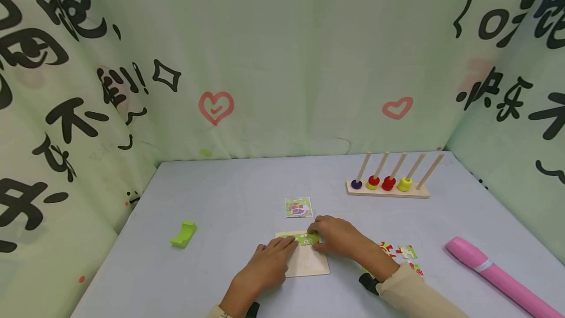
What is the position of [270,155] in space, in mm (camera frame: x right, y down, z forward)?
(-15, -11, 751)

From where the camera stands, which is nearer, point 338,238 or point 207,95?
point 338,238

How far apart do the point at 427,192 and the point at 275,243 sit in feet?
1.443

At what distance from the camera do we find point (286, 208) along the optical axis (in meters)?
0.589

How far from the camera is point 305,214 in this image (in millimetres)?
569

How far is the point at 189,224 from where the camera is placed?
527 mm

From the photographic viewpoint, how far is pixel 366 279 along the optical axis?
405 mm

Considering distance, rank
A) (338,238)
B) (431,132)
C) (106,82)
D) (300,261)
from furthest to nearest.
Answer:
(431,132)
(106,82)
(300,261)
(338,238)

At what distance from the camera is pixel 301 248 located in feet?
1.642

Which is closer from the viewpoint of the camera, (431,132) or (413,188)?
(413,188)

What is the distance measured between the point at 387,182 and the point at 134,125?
0.736m

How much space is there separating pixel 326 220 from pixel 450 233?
0.995 ft

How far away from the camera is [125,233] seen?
52.2cm

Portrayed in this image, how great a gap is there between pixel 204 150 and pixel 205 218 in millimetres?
265

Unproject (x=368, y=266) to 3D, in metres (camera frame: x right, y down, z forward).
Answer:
(0.161, 0.207, 0.372)

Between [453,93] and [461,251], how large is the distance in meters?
0.455

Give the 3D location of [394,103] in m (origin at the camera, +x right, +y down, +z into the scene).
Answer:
(0.342, -0.177, 0.618)

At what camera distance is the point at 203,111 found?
598 millimetres

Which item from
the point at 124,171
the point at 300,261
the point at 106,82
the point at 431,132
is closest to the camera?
the point at 300,261

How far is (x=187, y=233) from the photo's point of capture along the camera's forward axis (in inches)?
20.21

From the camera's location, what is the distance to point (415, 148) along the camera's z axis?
2.428 feet

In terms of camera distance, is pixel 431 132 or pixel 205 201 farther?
pixel 431 132

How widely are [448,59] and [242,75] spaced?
527 mm
